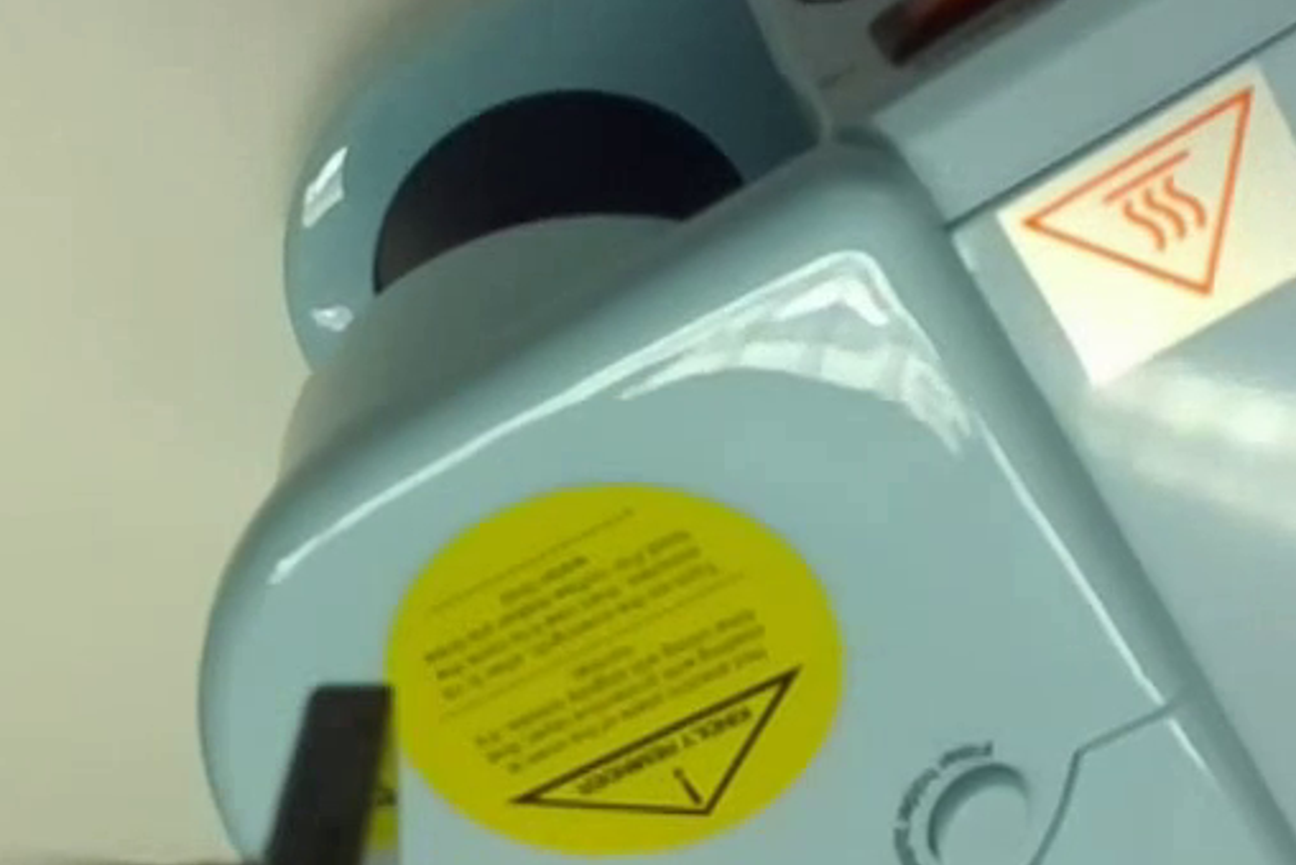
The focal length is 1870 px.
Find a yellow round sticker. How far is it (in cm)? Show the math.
Position in the image: (616, 626)
Opposite edges: (389, 669), (840, 669)
Size in the image = 840 − 389 = 451 px
Actual size ≈ 6.4 cm
Distance from the camera = focal length × actual size / size in the image = 1870 × 6.4 / 451 = 26.5 cm
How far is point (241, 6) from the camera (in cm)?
41.6
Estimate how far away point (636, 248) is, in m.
0.25
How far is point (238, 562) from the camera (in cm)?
26.2
